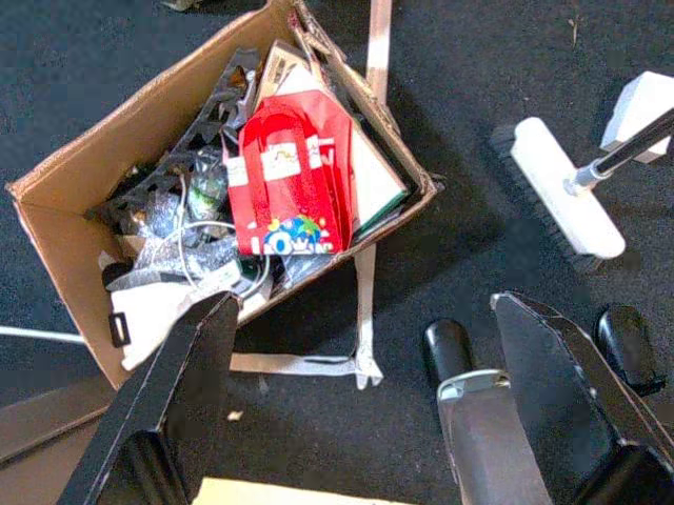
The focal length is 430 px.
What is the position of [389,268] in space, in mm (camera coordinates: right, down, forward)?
(77, 31, 665)

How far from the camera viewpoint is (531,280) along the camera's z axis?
0.63 meters

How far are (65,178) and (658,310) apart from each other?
85.2 cm

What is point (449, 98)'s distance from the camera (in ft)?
2.19

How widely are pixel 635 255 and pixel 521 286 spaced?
0.17 m

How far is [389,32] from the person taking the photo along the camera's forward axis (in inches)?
27.17

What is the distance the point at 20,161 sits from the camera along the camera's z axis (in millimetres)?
791

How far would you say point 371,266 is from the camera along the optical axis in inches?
26.33

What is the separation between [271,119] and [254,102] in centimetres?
4.4

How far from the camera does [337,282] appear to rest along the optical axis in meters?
0.68

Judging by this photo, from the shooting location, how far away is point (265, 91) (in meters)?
0.56

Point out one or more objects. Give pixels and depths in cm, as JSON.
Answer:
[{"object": "open cardboard box", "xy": [63, 204], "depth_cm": 61.5}]

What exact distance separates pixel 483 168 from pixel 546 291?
0.21m

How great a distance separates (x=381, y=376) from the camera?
2.164 ft

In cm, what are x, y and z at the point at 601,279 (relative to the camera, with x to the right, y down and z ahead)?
(38.4, 4.5, 62.3)

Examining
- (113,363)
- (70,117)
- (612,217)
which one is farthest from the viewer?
(70,117)

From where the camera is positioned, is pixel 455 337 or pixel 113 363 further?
pixel 455 337

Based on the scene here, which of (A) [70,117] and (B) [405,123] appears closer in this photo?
(B) [405,123]
